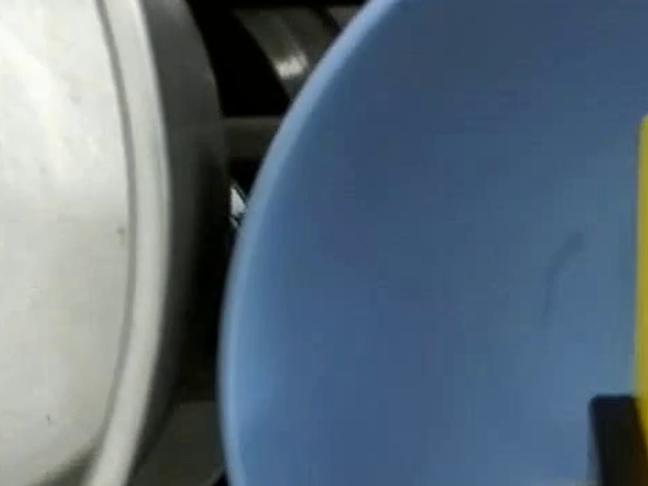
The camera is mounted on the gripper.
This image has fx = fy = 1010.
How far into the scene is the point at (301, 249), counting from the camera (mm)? 173 mm.
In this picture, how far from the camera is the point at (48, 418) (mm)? 233 mm.
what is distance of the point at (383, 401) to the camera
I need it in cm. 19.9 cm.
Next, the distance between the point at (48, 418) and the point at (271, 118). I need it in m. 0.081 m.
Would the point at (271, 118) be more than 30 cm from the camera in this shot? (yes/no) No.
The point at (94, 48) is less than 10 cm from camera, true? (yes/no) No.
